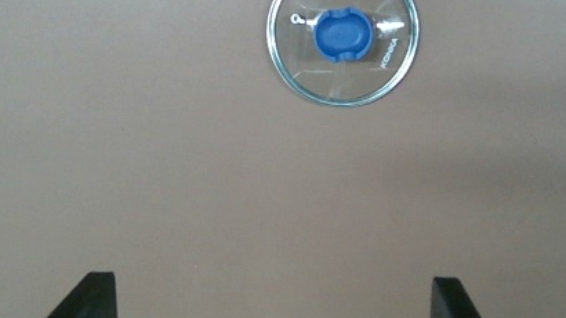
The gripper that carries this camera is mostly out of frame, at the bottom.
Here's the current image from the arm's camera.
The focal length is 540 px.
the blue knob @ (341, 33) up/down from approach axis (gripper frame) = 102 mm up
L/R of the blue knob @ (341, 33) w.r.t. gripper = right
gripper advance to level with the blue knob @ (341, 33) = 410 mm
